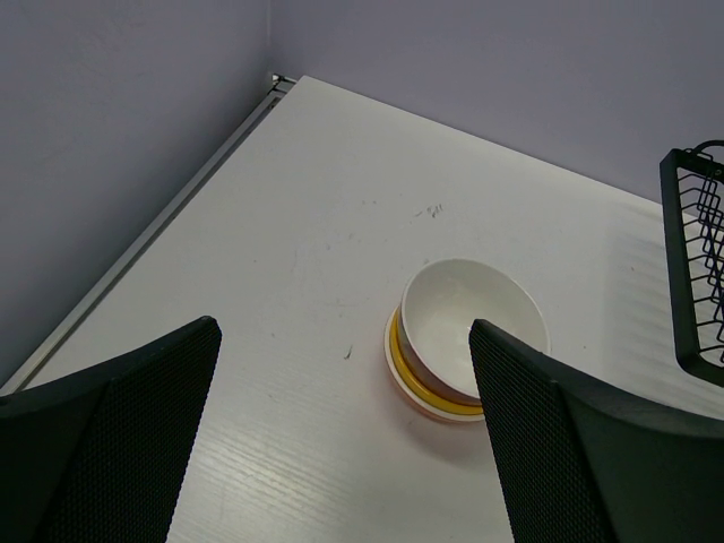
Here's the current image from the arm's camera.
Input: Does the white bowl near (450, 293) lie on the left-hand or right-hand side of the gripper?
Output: Right.
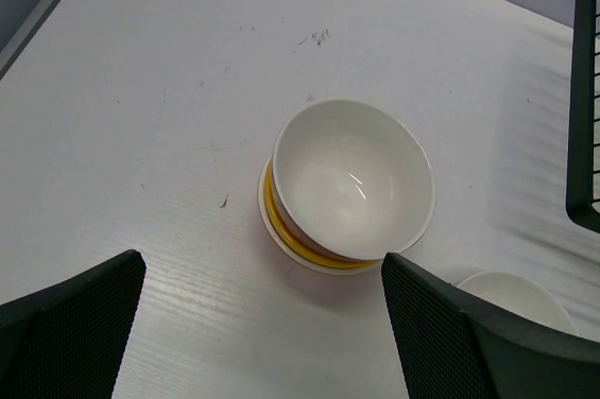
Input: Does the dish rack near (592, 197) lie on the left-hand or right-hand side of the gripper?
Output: Right.
